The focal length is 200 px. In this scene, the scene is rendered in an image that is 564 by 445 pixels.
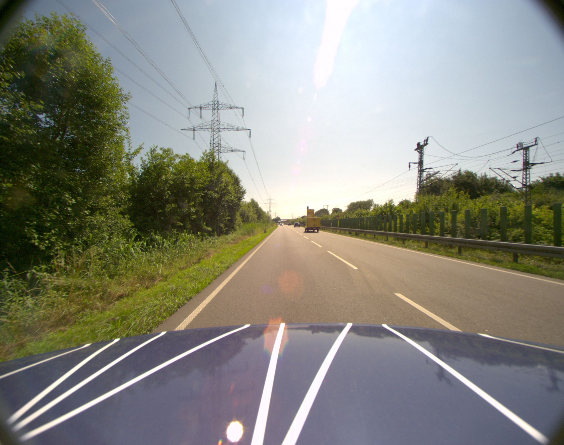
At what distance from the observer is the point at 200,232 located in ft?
50.4

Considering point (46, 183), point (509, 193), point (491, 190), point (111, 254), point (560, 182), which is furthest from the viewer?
point (491, 190)

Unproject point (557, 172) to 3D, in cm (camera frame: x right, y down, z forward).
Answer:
(4018, -764, 2903)

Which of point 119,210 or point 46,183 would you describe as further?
point 119,210

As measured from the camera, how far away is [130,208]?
10008 millimetres

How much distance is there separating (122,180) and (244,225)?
21317 mm

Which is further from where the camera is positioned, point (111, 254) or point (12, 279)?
point (111, 254)

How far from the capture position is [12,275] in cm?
470

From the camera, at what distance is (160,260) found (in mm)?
8061

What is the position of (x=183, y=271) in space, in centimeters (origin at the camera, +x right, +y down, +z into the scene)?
(-370, 171, 734)

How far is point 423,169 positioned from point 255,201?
3685 cm

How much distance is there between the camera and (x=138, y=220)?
402 inches

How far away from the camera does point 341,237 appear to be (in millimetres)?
20575

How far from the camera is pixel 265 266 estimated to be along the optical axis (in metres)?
7.68

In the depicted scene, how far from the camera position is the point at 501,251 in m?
6.60

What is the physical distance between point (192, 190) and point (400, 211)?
66.7ft

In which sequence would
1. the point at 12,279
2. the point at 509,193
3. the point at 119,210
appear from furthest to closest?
the point at 509,193
the point at 119,210
the point at 12,279

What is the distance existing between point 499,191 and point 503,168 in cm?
2295

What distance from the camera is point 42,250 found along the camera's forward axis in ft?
16.3

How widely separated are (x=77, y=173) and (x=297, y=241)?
1416 centimetres

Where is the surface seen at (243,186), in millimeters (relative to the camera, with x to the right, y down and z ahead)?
(-5125, -4963, 25777)

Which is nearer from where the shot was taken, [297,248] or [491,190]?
[297,248]

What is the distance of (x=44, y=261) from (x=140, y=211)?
7760 mm
